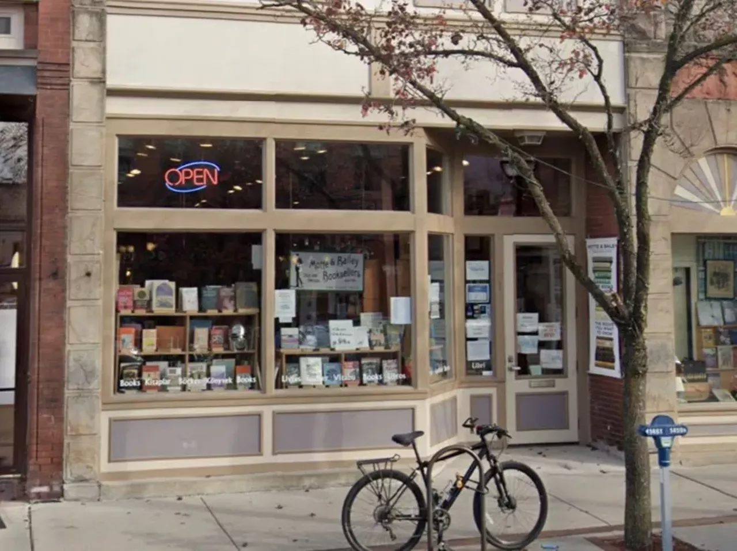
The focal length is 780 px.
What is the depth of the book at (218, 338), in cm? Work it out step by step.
Opposite edges: (218, 325), (218, 352)
True span ≈ 28.3 cm
Span in pixels = 352 - 325 = 27 px
Depth = focal length × true span / span in pixels = 780 × 28.3 / 27 = 817.6 cm
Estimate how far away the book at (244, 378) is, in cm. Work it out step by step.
Opposite edges: (245, 364), (245, 389)
True span ≈ 27.1 cm
Span in pixels = 389 - 364 = 25 px
Depth = focal length × true span / span in pixels = 780 × 27.1 / 25 = 845.5 cm
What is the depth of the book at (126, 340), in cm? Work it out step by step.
Opposite edges: (127, 326), (125, 354)
True span ≈ 28.7 cm
Span in pixels = √((127 - 125)² + (354 - 326)²) = 28 px
Depth = focal length × true span / span in pixels = 780 × 28.7 / 28 = 799.5 cm
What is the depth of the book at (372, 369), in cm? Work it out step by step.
Opposite edges: (370, 357), (370, 384)
True span ≈ 29.7 cm
Span in pixels = 384 - 357 = 27 px
Depth = focal length × true span / span in pixels = 780 × 29.7 / 27 = 858.0 cm
